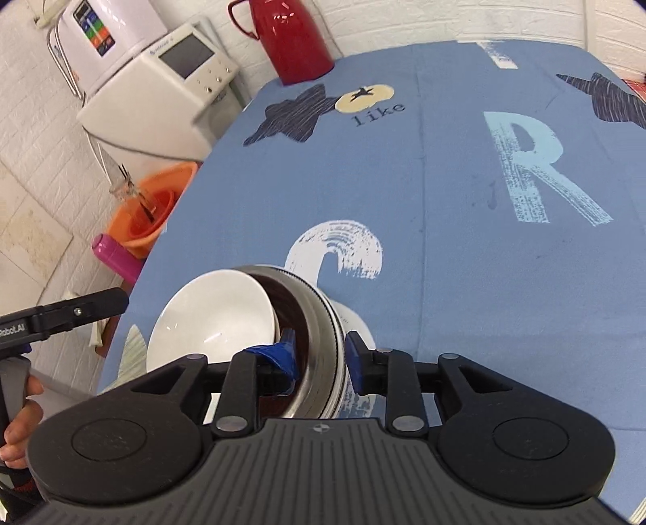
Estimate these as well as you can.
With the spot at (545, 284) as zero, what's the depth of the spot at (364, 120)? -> 21.8 centimetres.
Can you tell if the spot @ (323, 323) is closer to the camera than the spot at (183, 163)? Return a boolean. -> True
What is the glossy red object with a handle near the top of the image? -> A red jug or kettle
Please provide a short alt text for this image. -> A black robotic gripper holds stacked bowls by a blue cloth printed with stars and letters.
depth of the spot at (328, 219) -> 32.8 centimetres.
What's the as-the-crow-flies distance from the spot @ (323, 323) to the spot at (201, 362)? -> 13.0 centimetres.
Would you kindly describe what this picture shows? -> A black gripper is positioned at a stack of bowls, one of them white, on a blue patterned cloth, with white appliances, a red vessel with a handle and an orange container near a white brick-patterned wall, and part of a person's hand visible at the left.
